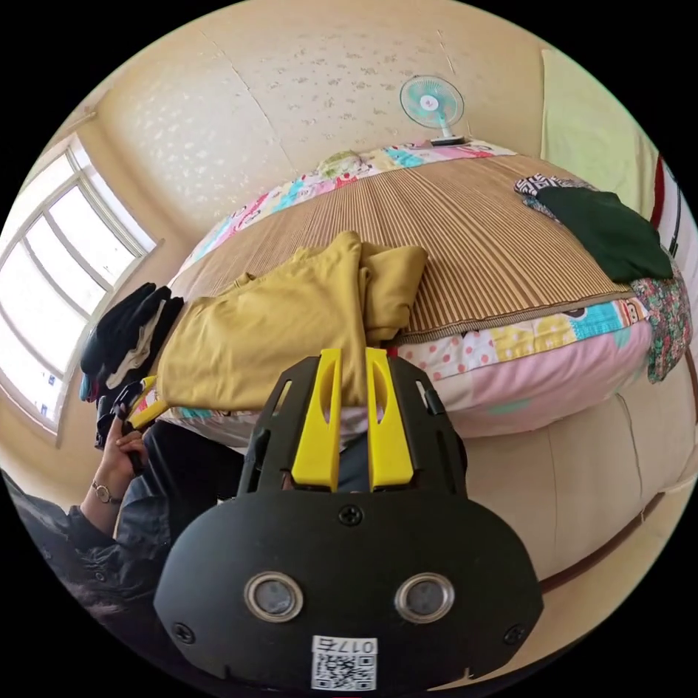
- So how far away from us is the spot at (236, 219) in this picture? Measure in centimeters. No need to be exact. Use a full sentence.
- The scene depth at the spot at (236, 219) is 128 cm.
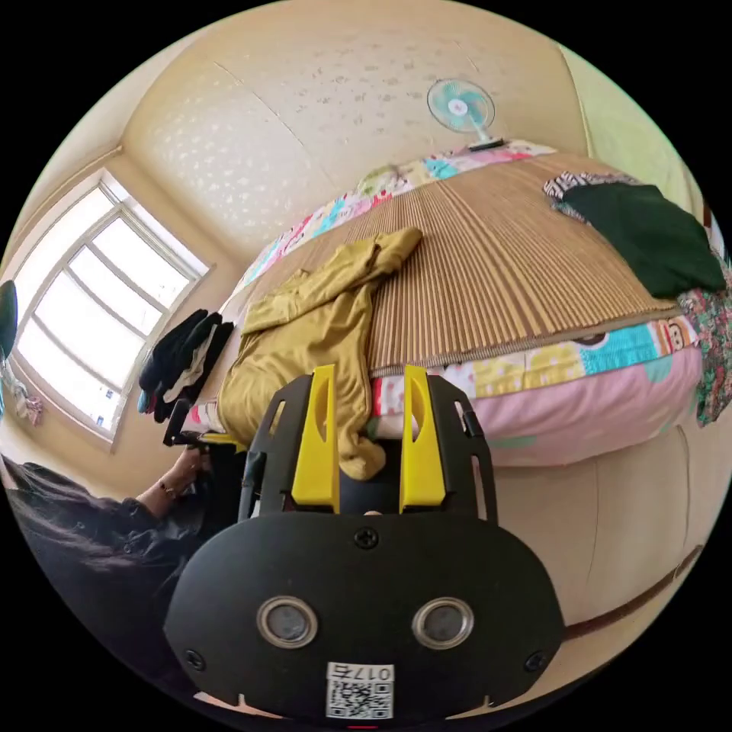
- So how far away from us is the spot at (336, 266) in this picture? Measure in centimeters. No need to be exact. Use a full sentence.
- The scene depth at the spot at (336, 266) is 52 cm.
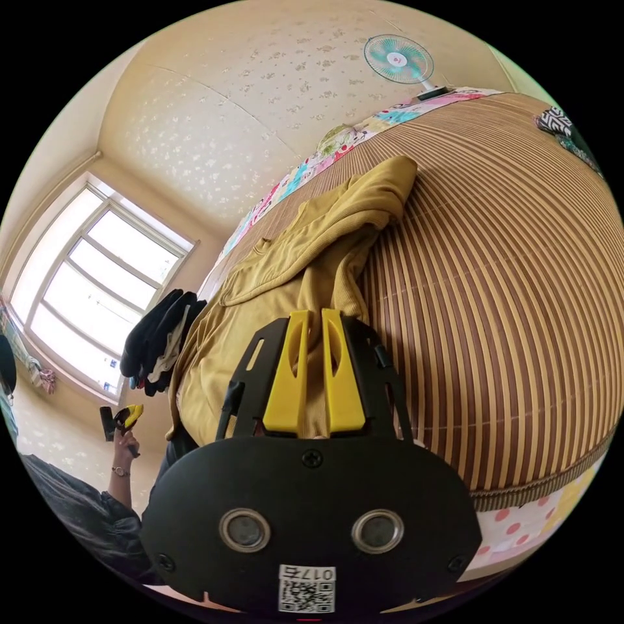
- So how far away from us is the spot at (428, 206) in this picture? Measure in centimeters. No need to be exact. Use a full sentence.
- The scene depth at the spot at (428, 206) is 16 cm.
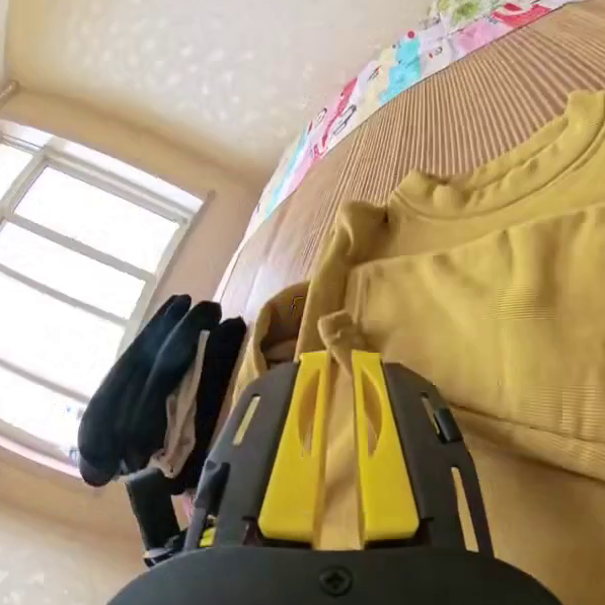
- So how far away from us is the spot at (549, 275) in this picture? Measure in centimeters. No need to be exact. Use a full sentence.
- The scene depth at the spot at (549, 275) is 12 cm.
